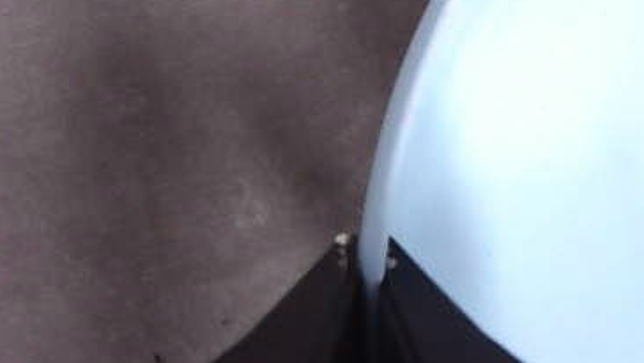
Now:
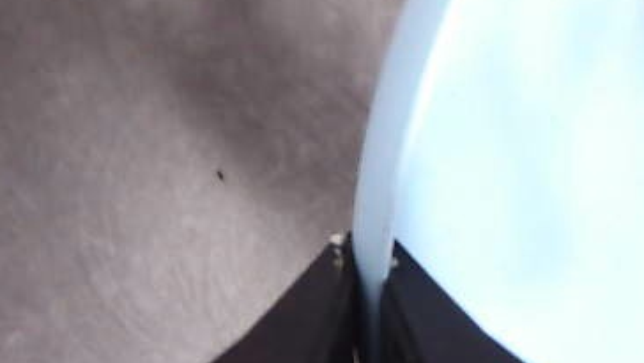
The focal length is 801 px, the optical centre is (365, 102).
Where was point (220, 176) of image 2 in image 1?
hidden
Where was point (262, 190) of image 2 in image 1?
hidden
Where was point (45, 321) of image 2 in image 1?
hidden
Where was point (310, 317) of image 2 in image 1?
on the gripper
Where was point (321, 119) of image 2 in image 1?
hidden
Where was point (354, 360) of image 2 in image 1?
on the gripper
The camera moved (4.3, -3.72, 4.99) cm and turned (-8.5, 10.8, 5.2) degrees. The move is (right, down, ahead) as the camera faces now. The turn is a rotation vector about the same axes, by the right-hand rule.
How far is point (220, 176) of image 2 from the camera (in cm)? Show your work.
Same point in image 1: hidden, so can't triangulate
Estimated depth ≈ 31.4 cm
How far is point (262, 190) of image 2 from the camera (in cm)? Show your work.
Same point in image 1: hidden, so can't triangulate
Estimated depth ≈ 31.7 cm
